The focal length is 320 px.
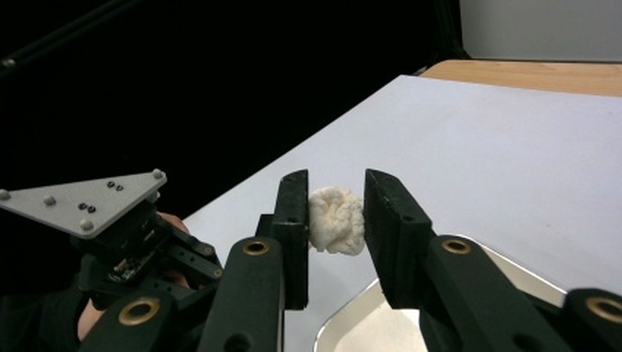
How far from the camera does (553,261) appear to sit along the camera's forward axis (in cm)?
21.8

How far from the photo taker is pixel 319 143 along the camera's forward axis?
52.9cm

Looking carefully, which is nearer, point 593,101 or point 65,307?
point 65,307

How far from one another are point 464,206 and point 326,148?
0.248 meters

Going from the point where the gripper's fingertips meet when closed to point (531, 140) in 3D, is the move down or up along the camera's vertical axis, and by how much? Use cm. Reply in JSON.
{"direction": "up", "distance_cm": 4.2}

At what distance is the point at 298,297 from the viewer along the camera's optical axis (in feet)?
0.262

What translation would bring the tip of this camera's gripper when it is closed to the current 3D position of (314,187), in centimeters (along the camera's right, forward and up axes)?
(-0.3, 31.4, -0.9)

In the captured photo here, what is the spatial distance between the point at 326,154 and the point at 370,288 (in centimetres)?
26.3

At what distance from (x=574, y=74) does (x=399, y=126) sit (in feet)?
0.696

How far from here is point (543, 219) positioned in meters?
0.246

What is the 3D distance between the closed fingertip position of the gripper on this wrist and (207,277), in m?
0.140

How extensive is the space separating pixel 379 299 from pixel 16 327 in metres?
0.289

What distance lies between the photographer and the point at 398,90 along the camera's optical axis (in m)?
0.557

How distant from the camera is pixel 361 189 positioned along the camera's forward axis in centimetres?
37.8

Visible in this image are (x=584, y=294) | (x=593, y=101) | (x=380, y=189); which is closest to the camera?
(x=584, y=294)

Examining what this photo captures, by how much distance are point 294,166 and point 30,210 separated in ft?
1.188

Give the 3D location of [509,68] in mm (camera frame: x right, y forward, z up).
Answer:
(293, 466, 158)

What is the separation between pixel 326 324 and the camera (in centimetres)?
24.0

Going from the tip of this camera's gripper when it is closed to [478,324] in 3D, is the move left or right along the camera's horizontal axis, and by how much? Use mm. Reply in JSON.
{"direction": "right", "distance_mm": 17}

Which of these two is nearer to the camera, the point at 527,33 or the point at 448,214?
the point at 448,214

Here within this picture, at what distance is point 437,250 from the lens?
0.225 ft

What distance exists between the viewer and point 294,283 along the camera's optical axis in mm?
79

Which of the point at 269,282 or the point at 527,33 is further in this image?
the point at 527,33

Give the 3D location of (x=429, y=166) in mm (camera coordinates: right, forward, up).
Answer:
(133, 356, 10)

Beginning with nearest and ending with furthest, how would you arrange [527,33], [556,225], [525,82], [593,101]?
[556,225]
[593,101]
[525,82]
[527,33]

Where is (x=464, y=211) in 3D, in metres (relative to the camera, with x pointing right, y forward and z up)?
(0.138, 0.285, -0.033)

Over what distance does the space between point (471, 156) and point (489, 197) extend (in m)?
0.067
